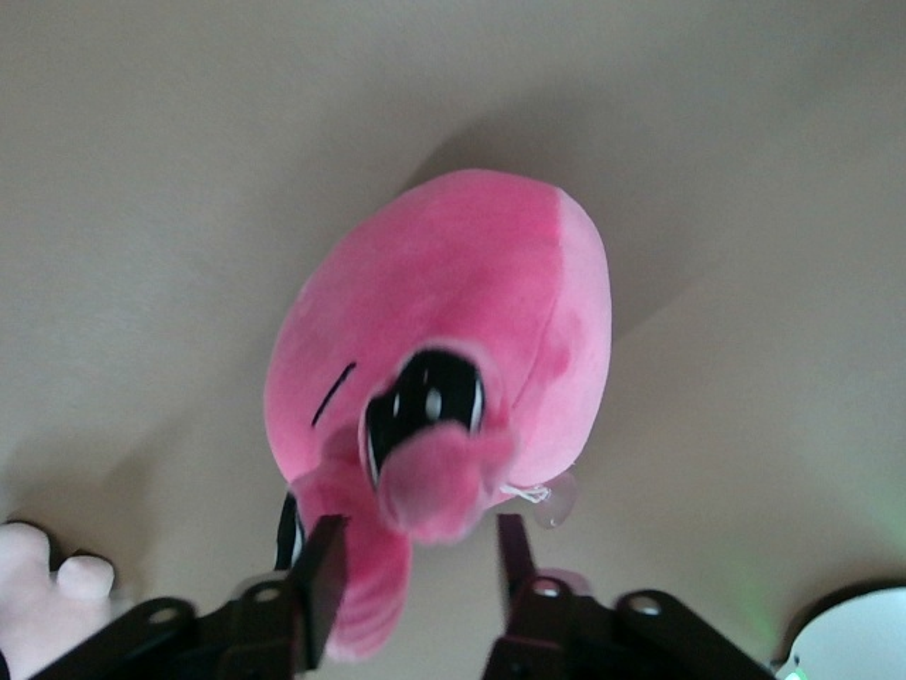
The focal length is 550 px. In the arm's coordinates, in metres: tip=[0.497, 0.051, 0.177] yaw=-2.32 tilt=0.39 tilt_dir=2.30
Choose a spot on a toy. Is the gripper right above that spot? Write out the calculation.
Toy: at (453, 384)
Spot straight below the gripper: (446, 292)
Offset right in the image ≈ 0.010 m
Offset up in the image ≈ 0.046 m, after correcting for the viewing angle (in raw pixels, the point is below the landing spot)
Image right, in the arm's axes = (cos(yaw), sin(yaw)) = (cos(-2.32), sin(-2.32)) = (-0.681, -0.732)
Image up, in the arm's axes = (-sin(yaw), cos(yaw)) = (0.732, -0.681)
Move = offset right × image right + offset up × image up = 0.010 × (-0.681, -0.732) + 0.046 × (0.732, -0.681) = (0.027, -0.039) m
Goal = tip + move = (0.497, 0.051) + (0.027, -0.039) = (0.524, 0.012) m
Length of the move = √(0.027² + (-0.039)²) = 0.047 m
Lined up (within 0.02 m)? 0.047 ≥ 0.02, so no
